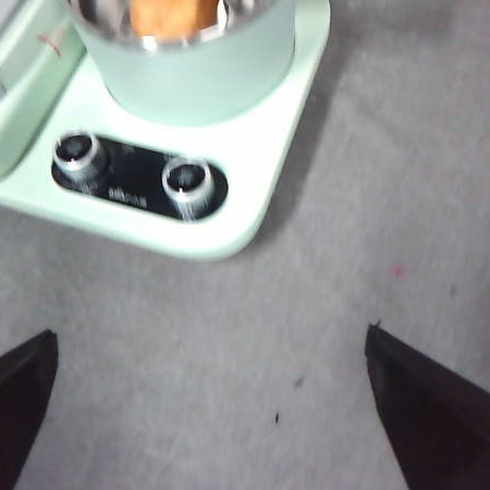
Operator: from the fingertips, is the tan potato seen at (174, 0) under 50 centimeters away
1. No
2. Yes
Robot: 2.
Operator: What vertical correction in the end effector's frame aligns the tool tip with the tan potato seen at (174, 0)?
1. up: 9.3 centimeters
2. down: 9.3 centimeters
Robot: 1.
